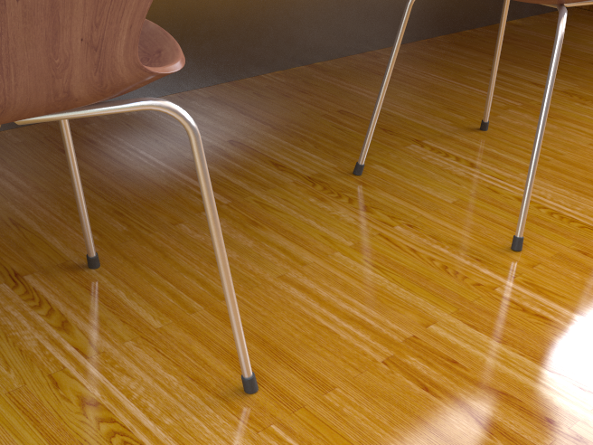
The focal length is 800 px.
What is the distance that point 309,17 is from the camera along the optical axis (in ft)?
6.82

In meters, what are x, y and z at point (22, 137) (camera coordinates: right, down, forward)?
(-0.54, -0.17, 1.60)

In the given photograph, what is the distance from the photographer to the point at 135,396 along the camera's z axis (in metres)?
0.94

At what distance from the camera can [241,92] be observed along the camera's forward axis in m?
1.91

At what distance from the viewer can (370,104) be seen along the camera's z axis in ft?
6.20

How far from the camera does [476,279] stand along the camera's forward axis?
1.21m

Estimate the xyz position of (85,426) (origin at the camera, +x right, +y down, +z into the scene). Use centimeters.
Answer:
(-23, 23, 89)

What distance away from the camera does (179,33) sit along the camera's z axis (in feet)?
5.98

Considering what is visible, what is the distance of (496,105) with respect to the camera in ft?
6.35

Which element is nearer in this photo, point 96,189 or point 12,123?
point 96,189

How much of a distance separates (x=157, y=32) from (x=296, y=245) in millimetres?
508

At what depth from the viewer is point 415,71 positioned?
215 centimetres

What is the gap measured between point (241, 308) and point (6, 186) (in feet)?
1.81

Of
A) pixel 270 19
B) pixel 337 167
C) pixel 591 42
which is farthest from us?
pixel 591 42

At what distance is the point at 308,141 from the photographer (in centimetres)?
167

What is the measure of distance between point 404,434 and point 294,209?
57 centimetres

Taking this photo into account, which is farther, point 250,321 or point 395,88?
point 395,88

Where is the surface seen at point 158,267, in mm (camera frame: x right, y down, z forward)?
(-205, 67, 1195)

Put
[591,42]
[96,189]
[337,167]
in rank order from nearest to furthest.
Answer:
[96,189] < [337,167] < [591,42]

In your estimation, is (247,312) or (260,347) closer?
(260,347)

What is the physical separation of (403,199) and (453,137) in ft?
1.14

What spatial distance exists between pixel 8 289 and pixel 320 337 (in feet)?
1.45

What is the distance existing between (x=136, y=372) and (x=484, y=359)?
1.46 ft
